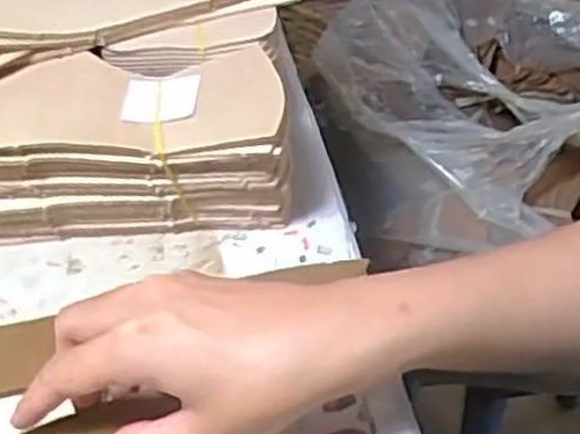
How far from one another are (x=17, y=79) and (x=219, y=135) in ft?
0.376

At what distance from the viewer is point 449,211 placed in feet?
2.023

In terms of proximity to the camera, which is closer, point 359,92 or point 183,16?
point 183,16

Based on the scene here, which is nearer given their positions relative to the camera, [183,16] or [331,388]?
[331,388]

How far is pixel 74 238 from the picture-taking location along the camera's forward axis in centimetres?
43.5

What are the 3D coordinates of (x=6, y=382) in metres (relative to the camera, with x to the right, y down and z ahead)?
(-0.131, 0.077, 0.380)

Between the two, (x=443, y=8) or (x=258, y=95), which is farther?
(x=443, y=8)

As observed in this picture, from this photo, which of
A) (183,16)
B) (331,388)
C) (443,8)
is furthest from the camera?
(443,8)

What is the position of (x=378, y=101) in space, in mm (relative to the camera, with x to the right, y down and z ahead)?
(72, -94, 667)

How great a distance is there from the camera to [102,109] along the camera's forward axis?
1.300 feet

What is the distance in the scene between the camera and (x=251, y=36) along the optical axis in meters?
0.425

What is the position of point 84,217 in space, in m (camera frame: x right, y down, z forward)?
(-0.106, 0.000, 0.422)

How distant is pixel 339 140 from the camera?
0.690 metres

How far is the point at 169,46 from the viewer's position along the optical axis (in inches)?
16.76

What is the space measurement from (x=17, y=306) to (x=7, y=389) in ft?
0.162

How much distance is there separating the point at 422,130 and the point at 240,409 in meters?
0.385

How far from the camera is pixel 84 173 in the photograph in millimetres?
397

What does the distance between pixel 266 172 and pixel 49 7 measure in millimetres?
148

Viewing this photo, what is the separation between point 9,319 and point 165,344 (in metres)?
0.143

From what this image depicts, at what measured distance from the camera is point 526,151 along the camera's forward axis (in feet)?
2.076

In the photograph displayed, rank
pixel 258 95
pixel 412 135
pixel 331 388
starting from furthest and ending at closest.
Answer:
pixel 412 135
pixel 258 95
pixel 331 388

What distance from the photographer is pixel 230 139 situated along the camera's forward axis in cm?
37.1
